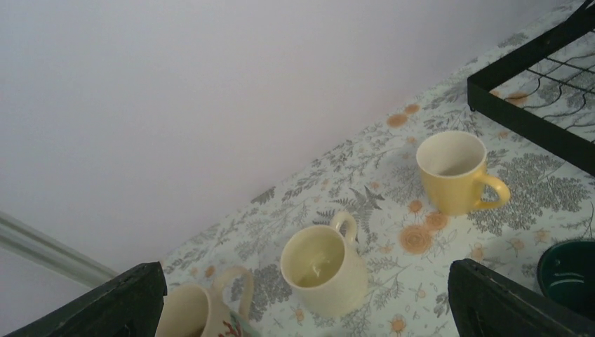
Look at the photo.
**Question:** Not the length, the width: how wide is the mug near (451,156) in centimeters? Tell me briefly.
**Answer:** About 8.2 cm, judging by the image.

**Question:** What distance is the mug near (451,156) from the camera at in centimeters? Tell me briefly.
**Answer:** The mug near (451,156) sits about 41.8 cm away.

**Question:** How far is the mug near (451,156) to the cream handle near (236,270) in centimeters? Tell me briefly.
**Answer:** Around 32.9 cm, point to point.

